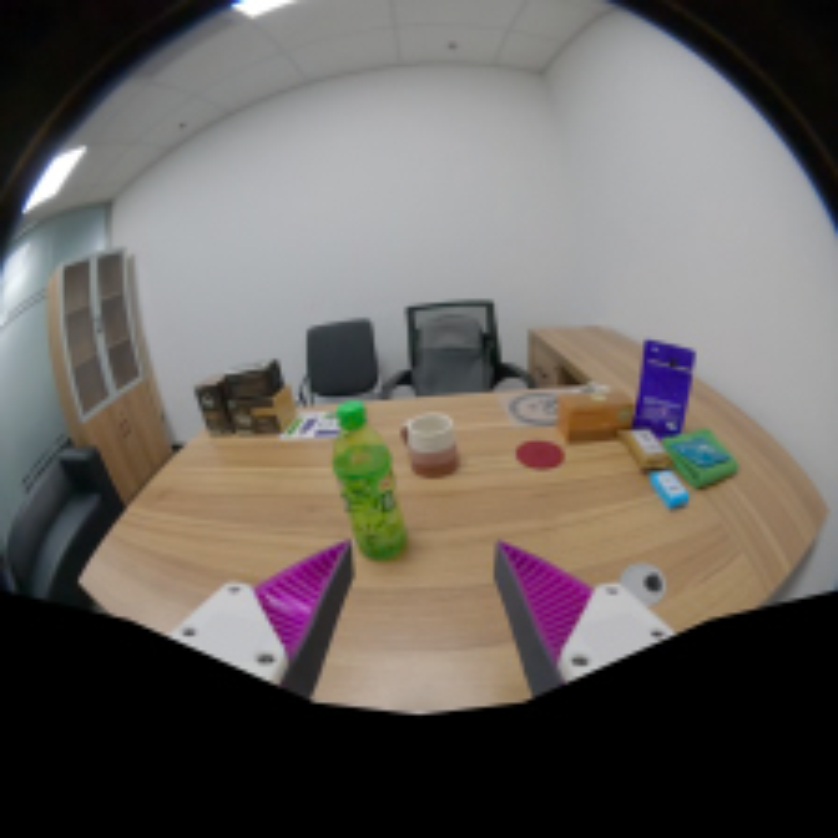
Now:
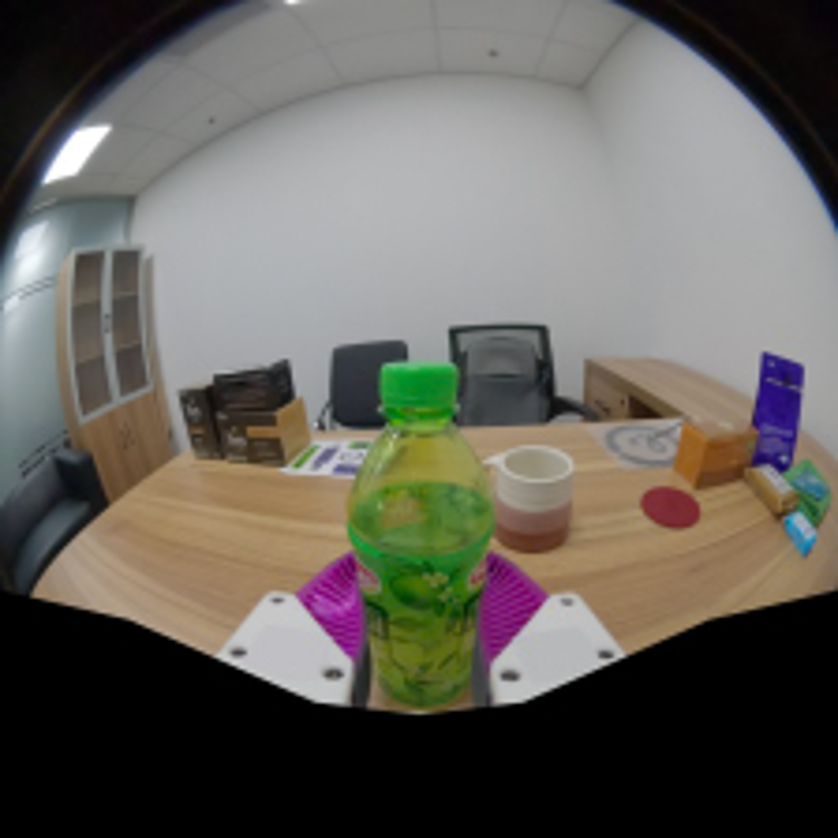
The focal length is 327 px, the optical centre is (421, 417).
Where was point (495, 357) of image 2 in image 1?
[445, 333]
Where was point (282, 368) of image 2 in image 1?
[273, 366]
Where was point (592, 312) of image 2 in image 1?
[542, 284]
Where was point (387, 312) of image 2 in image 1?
[353, 292]
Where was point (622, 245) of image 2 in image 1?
[573, 222]
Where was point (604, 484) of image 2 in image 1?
[493, 437]
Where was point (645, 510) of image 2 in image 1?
[518, 456]
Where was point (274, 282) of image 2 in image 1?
[251, 271]
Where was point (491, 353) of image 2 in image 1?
[441, 330]
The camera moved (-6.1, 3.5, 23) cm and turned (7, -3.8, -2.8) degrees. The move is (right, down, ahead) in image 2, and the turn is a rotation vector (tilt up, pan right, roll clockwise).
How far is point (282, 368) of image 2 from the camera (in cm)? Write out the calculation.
Same point in image 1: (273, 366)
Lens distortion: too large to triangulate
Depth: about 49.6 cm
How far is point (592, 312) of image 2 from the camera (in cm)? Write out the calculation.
Same point in image 1: (542, 284)
Lens distortion: too large to triangulate
Depth: about 150.2 cm
